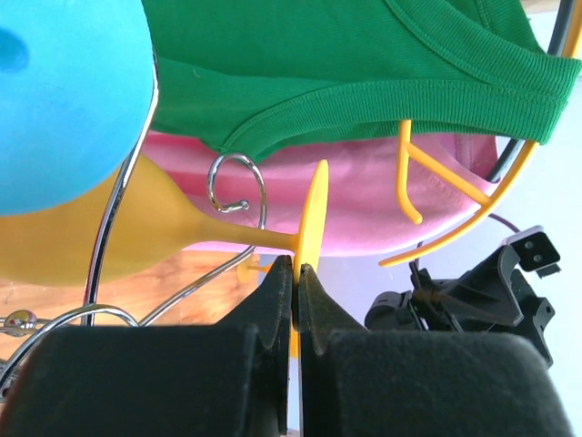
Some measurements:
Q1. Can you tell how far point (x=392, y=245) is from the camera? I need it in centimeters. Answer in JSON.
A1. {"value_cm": 23.7}

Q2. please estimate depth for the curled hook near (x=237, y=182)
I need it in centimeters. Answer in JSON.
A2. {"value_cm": 28.2}

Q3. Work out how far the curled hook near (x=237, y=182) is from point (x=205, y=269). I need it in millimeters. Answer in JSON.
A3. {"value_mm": 462}

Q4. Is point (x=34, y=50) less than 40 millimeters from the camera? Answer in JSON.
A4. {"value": false}

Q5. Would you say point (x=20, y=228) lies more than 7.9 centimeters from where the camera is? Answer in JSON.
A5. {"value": true}

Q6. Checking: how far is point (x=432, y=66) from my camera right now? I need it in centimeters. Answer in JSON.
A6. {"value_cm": 19.6}

